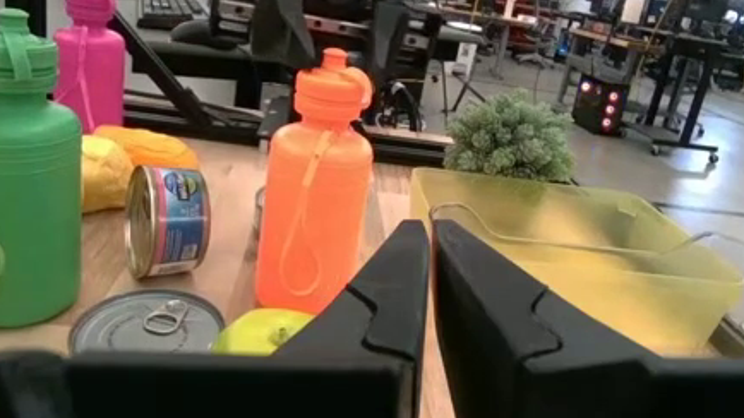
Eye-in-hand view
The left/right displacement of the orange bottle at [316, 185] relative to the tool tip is 0.048 m left.
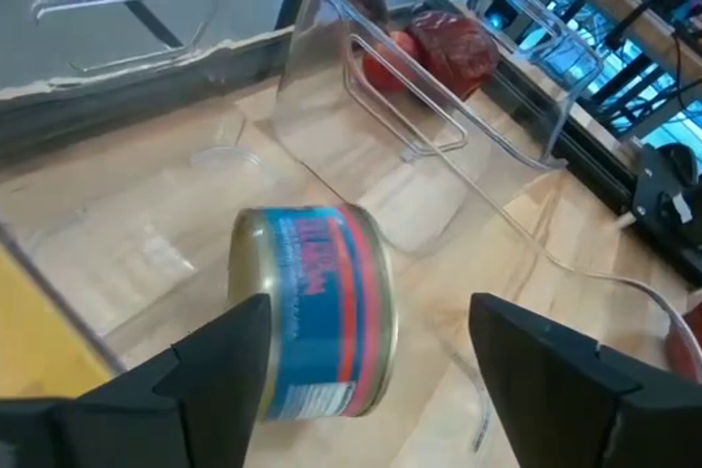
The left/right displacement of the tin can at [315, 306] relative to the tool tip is 0.017 m left.
